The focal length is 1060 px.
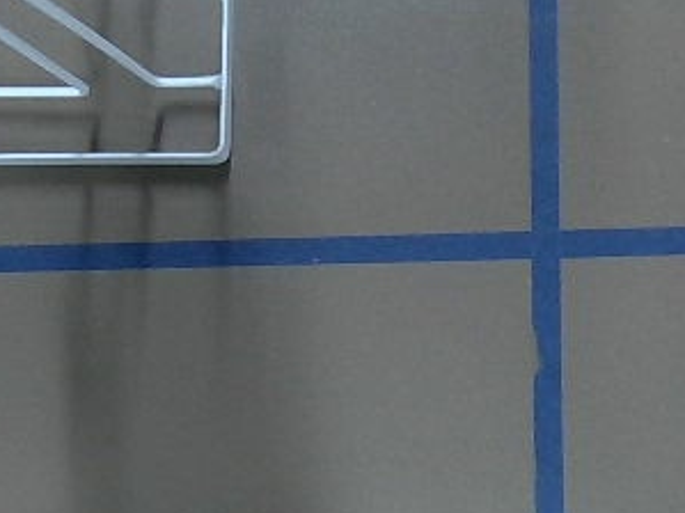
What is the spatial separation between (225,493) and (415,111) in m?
0.154

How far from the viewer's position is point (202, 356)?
0.383 m

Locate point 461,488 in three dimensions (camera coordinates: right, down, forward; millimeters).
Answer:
(42, 83, 376)

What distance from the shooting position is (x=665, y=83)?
38.2cm

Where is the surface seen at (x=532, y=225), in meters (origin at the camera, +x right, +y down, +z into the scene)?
(0.067, -0.011, 0.381)

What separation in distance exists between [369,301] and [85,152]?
11.8 cm

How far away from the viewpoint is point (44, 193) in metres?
0.390

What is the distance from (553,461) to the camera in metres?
0.375

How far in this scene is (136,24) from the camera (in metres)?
0.392

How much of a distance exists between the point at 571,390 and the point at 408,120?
0.367 ft

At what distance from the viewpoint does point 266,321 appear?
383 millimetres

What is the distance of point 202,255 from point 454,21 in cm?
12.3

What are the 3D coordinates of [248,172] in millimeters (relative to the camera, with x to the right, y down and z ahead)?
(-34, -30, 387)

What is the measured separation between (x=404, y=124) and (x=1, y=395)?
179 mm

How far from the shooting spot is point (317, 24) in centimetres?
38.9

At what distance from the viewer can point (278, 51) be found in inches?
15.33

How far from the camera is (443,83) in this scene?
38.6cm

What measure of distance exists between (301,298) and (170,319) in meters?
0.049
